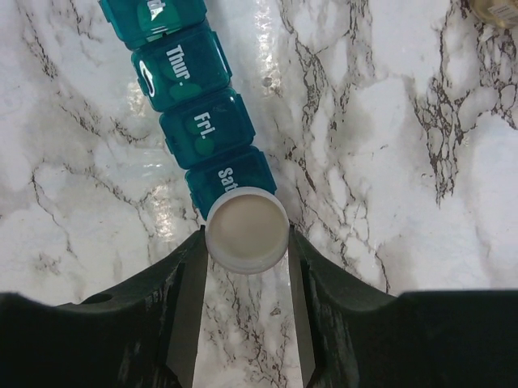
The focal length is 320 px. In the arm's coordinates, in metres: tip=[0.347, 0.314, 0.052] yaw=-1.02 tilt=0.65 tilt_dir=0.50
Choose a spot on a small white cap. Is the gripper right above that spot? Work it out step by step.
Small white cap: at (247, 230)
Where the gripper would land: (248, 237)
Offset right in the image ≈ 0.000 m
Offset up in the image ≈ 0.004 m
Image right, in the arm's axes = (cos(yaw), sin(yaw)) = (cos(-1.02), sin(-1.02)) = (0.523, -0.852)
Image up, in the arm's axes = (-sin(yaw), cos(yaw)) = (0.852, 0.523)
Move = offset right × image right + offset up × image up = 0.000 × (0.523, -0.852) + 0.004 × (0.852, 0.523) = (0.003, 0.002) m
Goal = tip + move = (0.347, 0.314) + (0.003, 0.002) = (0.350, 0.316) m
Length of the move = √(0.003² + 0.002²) = 0.004 m
Lined up (within 0.02 m)? 0.004 < 0.02, so yes
